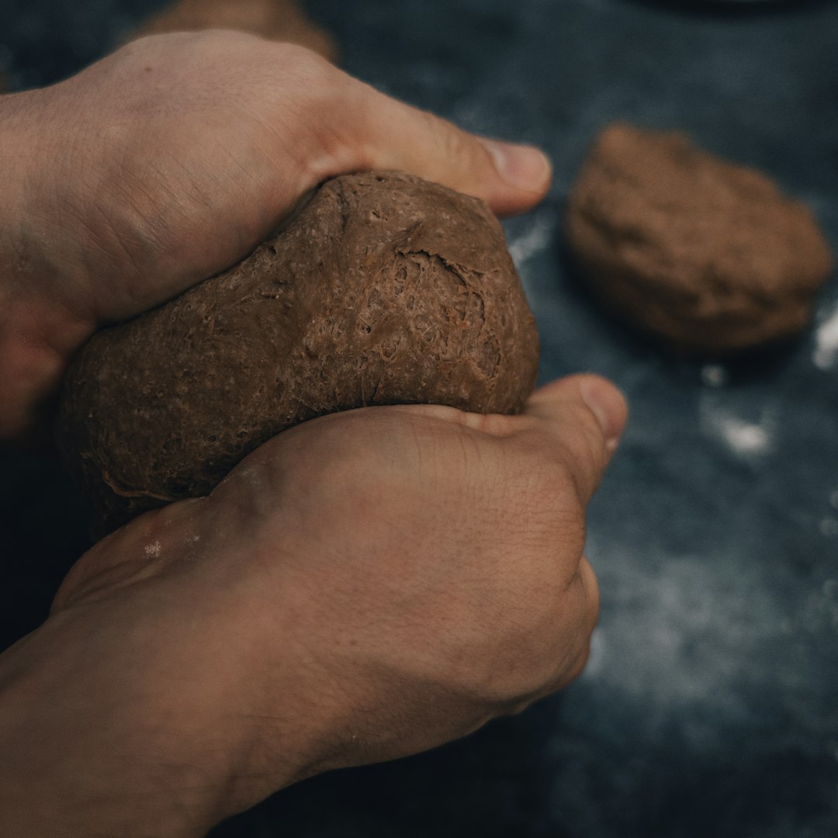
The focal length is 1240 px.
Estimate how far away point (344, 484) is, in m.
0.32
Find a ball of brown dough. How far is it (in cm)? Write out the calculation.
Location: (302, 344)
Opposite edges: (60, 448), (506, 253)
Size in pixels = √((506 - 60)² + (448 - 253)²) = 487 px
Real size ≈ 13.5 cm
Distance = focal length · real size / size in pixels = 1240 · 13.5 / 487 = 34.4 cm
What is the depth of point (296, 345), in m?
0.34
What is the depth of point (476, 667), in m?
0.33
